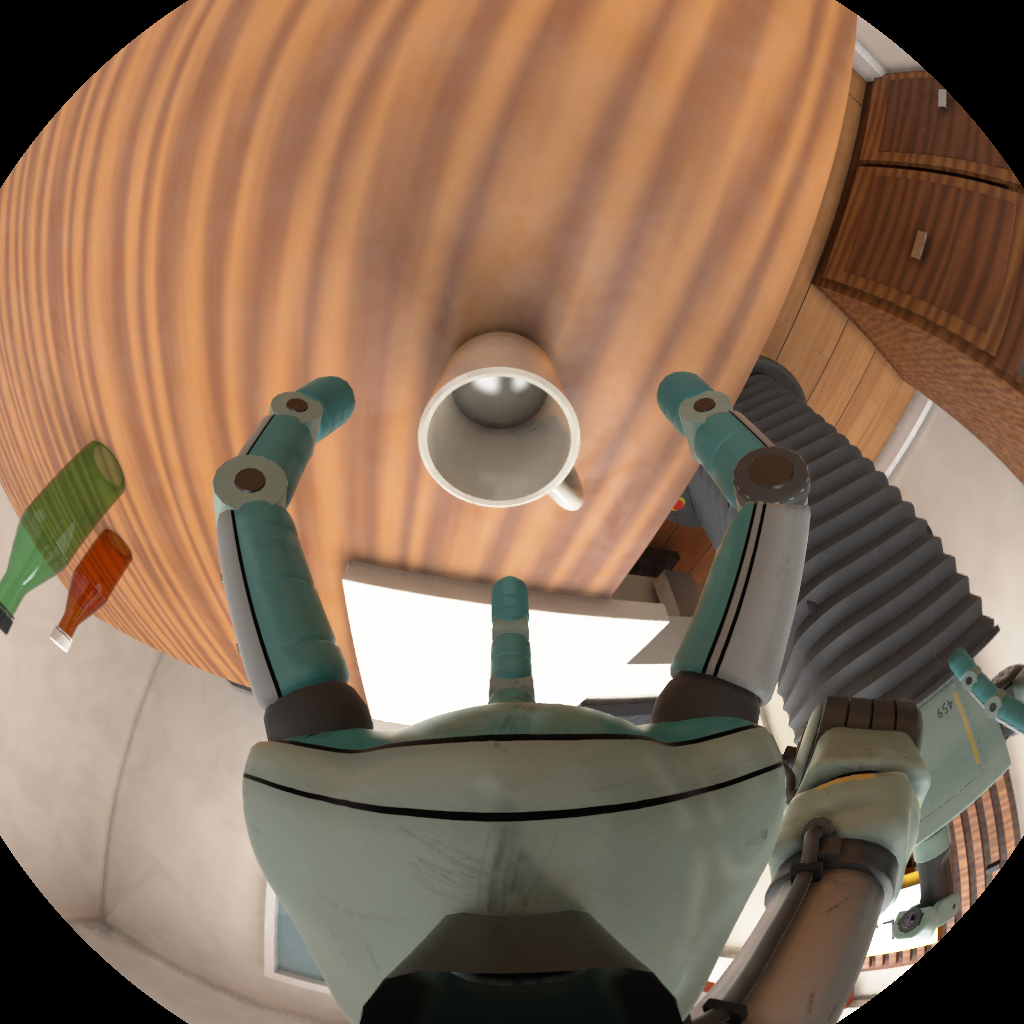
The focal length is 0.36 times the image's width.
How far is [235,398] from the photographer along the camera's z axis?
20.1cm

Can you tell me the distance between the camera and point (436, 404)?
0.459 feet

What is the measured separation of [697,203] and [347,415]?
0.696 feet

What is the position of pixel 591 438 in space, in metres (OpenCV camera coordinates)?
(0.053, -0.049, 0.238)

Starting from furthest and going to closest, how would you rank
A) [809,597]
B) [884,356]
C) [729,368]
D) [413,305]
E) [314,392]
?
[884,356] > [809,597] > [729,368] > [413,305] > [314,392]

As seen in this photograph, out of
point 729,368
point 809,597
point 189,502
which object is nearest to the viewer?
point 729,368

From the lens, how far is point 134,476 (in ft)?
0.767

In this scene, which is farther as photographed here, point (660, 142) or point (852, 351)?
point (852, 351)

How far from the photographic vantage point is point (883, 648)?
0.246m

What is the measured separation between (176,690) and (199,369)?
3595mm

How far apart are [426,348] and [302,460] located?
139 mm

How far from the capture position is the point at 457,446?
0.628ft

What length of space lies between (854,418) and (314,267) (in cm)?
175.7

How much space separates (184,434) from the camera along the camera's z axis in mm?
214

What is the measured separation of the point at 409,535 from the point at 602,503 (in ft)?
0.517

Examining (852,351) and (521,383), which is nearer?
(521,383)

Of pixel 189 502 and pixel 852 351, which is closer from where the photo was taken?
pixel 189 502

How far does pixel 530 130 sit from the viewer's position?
11.2cm

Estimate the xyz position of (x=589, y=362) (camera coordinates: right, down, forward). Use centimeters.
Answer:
(4.6, -8.9, 20.3)

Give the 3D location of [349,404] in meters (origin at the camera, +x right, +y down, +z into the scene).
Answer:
(-0.053, -0.035, 0.107)

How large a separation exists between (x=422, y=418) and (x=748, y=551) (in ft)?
0.417

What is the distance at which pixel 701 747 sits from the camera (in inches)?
1.36

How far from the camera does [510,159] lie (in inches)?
4.86
